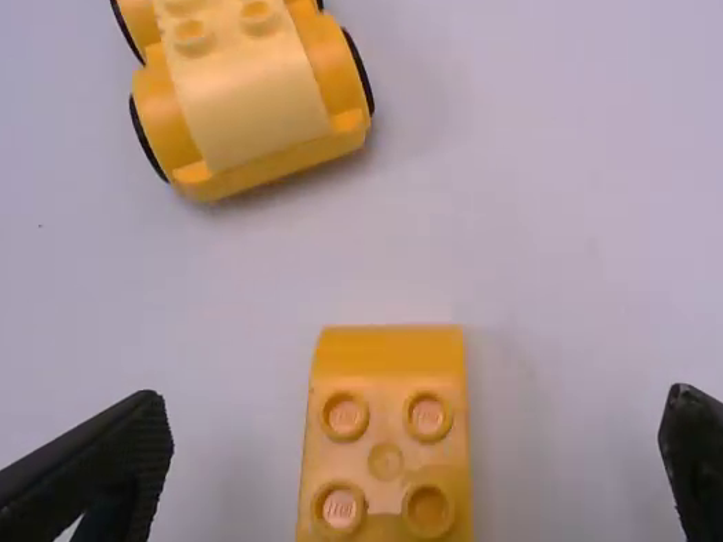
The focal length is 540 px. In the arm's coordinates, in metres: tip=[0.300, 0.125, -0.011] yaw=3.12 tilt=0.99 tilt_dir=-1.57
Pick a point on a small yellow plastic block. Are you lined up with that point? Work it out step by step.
Small yellow plastic block: at (384, 476)
Where the gripper would land if lowered vertically: (413, 418)
Error right in the picture ≈ -0.005 m
Error up in the picture ≈ -0.009 m
Picture right, in the arm's axes = (cos(yaw), sin(yaw)) = (cos(3.12), sin(3.12)) = (-1.000, 0.022)
Picture up, in the arm's axes = (-sin(yaw), cos(yaw)) = (-0.022, -1.000)
Move = error right × picture right + error up × picture up = -0.005 × (-1.000, 0.022) + (-0.009) × (-0.022, -1.000) = (0.005, 0.009) m
Goal = tip + move = (0.300, 0.125) + (0.005, 0.009) = (0.305, 0.134) m
Length of the move = √(0.005² + 0.009²) = 0.010 m
Lined up (within 0.02 m)? 0.010 < 0.02, so yes
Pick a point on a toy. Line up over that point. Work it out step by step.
Toy: at (252, 90)
Where the gripper would land if lowered vertically: (413, 418)
Error right in the picture ≈ -0.037 m
Error up in the picture ≈ 0.071 m
Picture right, in the arm's axes = (cos(yaw), sin(yaw)) = (cos(3.12), sin(3.12)) = (-1.000, 0.022)
Picture up, in the arm's axes = (-sin(yaw), cos(yaw)) = (-0.022, -1.000)
Move = error right × picture right + error up × picture up = -0.037 × (-1.000, 0.022) + 0.071 × (-0.022, -1.000) = (0.035, -0.072) m
Goal = tip + move = (0.300, 0.125) + (0.035, -0.072) = (0.335, 0.053) m
Length of the move = √(0.035² + (-0.072)²) = 0.080 m
Lined up before the move (within 0.02 m)? 0.080 ≥ 0.02, so no
